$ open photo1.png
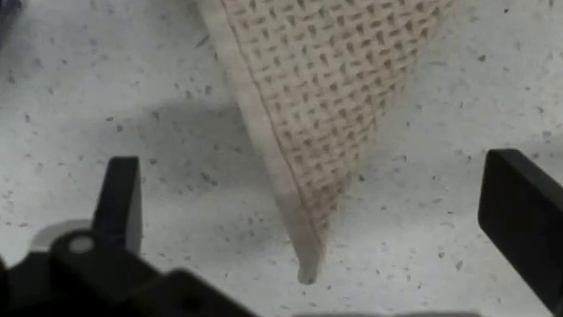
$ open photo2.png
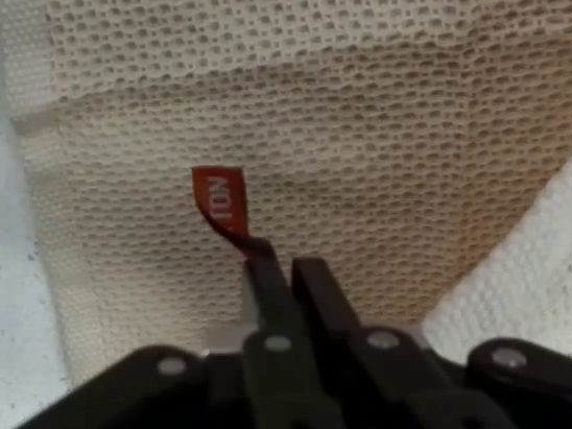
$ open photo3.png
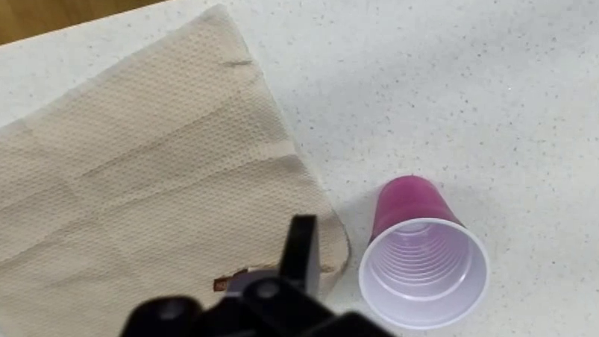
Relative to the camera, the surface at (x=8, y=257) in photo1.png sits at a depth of 0.25 metres.
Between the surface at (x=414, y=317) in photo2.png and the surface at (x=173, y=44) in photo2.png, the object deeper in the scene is the surface at (x=414, y=317) in photo2.png.
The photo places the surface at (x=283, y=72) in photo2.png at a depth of 0.26 metres.
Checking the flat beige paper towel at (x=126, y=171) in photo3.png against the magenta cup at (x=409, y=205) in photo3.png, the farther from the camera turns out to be the flat beige paper towel.
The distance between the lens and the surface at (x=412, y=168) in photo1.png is 0.23 metres.
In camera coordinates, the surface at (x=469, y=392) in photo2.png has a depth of 0.11 metres.
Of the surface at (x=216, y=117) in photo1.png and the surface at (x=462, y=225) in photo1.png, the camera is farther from the surface at (x=462, y=225) in photo1.png.
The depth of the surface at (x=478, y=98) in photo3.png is 0.44 metres.
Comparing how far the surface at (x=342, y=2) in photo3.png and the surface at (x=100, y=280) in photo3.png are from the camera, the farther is the surface at (x=100, y=280) in photo3.png.
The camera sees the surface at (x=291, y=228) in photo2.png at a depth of 0.29 metres.
